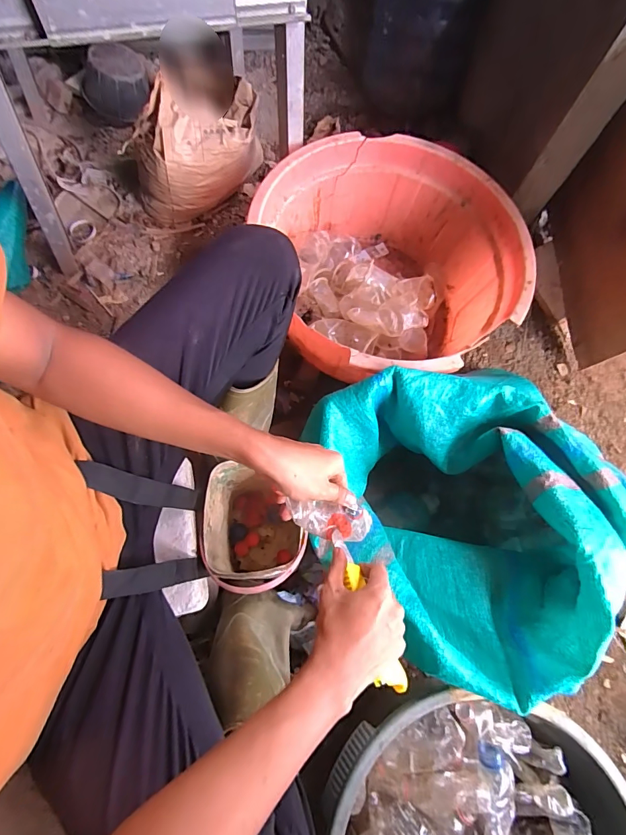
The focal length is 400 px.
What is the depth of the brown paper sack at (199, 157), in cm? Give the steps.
Edge pixels: (160, 70), (161, 224)
Actual span ~ 35.2 cm
Span in pixels = sqrt((161 - 160)**2 + (224 - 70)**2) = 154 px
Distance from the camera = focal length * actual span / span in pixels = 400 * 35.2 / 154 = 91.4 cm
